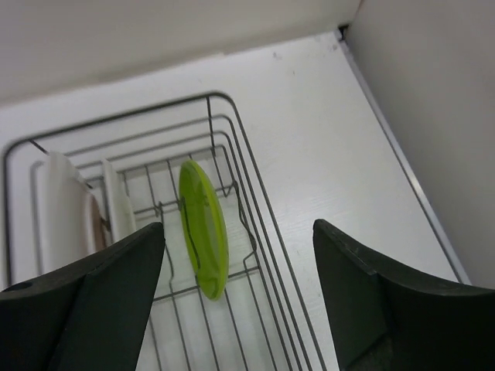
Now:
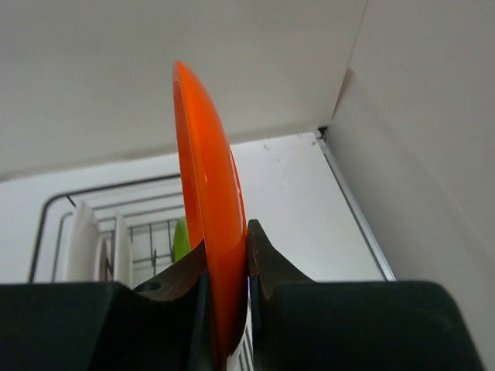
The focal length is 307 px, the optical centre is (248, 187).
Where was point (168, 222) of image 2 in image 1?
[167, 161]
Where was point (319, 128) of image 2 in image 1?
[340, 27]
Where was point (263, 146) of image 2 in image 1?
[273, 55]
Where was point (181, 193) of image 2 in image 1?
[178, 126]
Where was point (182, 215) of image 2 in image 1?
[184, 151]
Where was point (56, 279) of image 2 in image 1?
[42, 247]
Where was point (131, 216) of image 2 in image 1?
[119, 159]
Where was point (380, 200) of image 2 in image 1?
[421, 116]
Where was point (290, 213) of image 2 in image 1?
[314, 139]
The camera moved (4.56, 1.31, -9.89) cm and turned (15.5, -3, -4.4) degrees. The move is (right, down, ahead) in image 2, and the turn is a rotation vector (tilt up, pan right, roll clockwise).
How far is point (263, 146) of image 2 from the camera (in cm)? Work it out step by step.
Same point in image 1: (273, 55)
Lens distortion: small
With the camera's turn undone = (273, 55) rotated by (-15.5, 3, 4.4) degrees = (293, 147)
Parallax in x = 293 - 263 = 30 px
Pixels from centre = 293 - 248 = 45 px
Depth = (focal length · move right - pixels from centre · move ahead) / parallax = (307 · 4.56 - 45 · (-9.89)) / 30 = (1399.92 - (-445.05)) / 30 = 1844.97 / 30 = 61.5 cm
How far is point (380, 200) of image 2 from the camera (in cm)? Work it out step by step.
Same point in image 1: (421, 116)
Lens distortion: small
With the camera's turn undone = (421, 116) rotated by (-15.5, 3, 4.4) degrees = (441, 214)
Parallax in x = 441 - 380 = 61 px
Pixels from centre = 441 - 248 = 193 px
Depth = (focal length · move right - pixels from centre · move ahead) / parallax = (307 · 4.56 - 193 · (-9.89)) / 61 = (1399.92 - (-1908.77)) / 61 = 3308.69 / 61 = 54.2 cm
